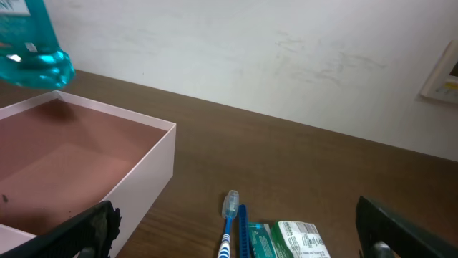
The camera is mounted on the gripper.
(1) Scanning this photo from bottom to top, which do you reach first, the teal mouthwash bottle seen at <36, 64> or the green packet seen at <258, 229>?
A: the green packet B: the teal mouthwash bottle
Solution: A: the green packet
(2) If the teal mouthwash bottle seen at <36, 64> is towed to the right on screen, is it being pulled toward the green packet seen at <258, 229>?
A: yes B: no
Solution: A: yes
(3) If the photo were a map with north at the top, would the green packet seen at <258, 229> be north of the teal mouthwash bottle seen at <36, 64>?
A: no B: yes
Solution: A: no
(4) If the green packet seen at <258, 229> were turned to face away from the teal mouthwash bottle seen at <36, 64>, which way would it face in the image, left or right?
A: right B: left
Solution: A: right
